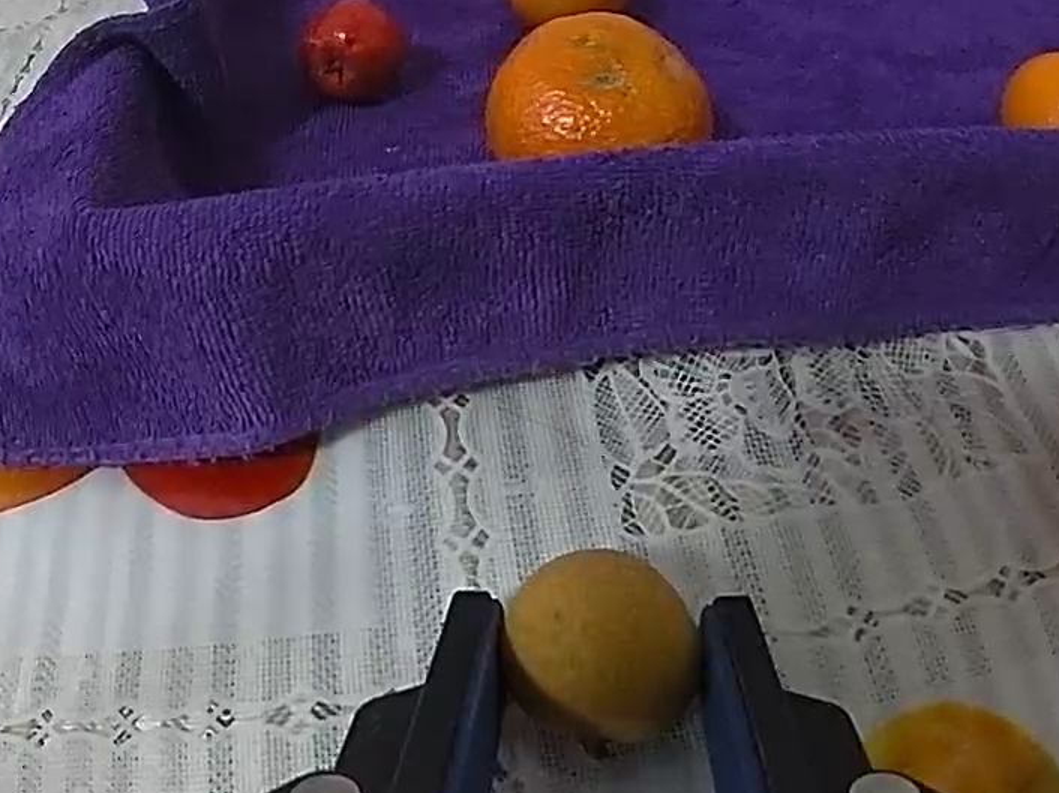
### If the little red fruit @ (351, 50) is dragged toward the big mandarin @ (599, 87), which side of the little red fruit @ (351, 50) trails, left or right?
Left

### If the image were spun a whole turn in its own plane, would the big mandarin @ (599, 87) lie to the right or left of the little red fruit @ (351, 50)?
Right

